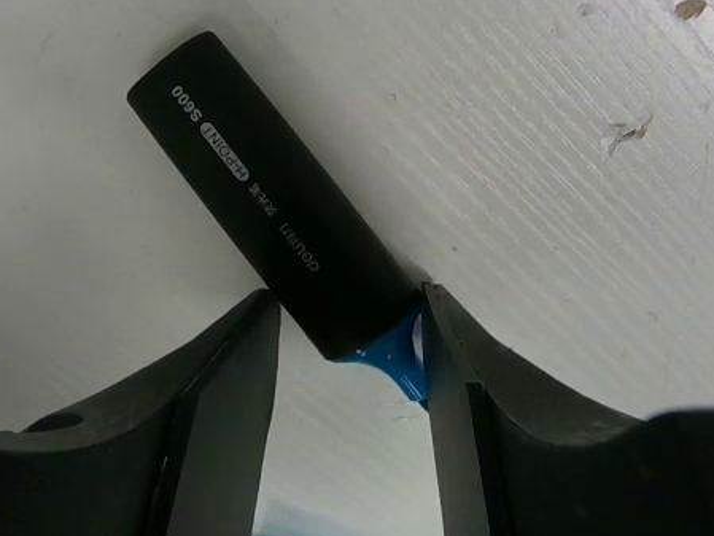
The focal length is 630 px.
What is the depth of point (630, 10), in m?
0.126
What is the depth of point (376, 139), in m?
0.138
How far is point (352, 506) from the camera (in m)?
0.175
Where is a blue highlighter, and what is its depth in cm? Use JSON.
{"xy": [317, 255], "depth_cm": 13.7}
